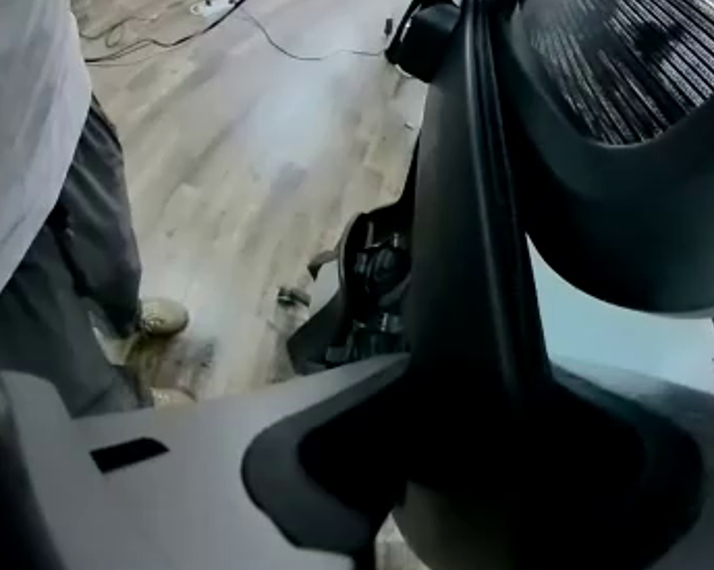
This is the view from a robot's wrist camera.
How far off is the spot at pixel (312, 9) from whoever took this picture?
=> Somewhere near 2.01 m.
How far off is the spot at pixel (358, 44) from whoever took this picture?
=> Somewhere near 1.98 m.
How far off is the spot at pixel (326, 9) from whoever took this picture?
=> Somewhere near 2.06 m.
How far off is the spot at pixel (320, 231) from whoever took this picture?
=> Somewhere near 1.41 m.
